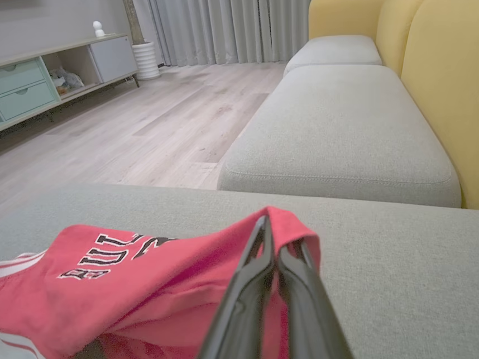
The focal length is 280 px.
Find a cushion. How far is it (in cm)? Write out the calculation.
Location: (345, 49)
Edges: (293, 56), (375, 47)
Size in pixels = √((375 - 293)² + (56 - 47)²) = 82 px
Physical size ≈ 56.2 cm
Depth = focal length · physical size / size in pixels = 280 · 56.2 / 82 = 191.9 cm
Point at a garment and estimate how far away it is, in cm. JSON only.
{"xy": [92, 281], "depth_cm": 23.6}
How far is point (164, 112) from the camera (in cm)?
214.6
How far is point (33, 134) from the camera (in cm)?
197.7
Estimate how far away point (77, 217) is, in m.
0.48
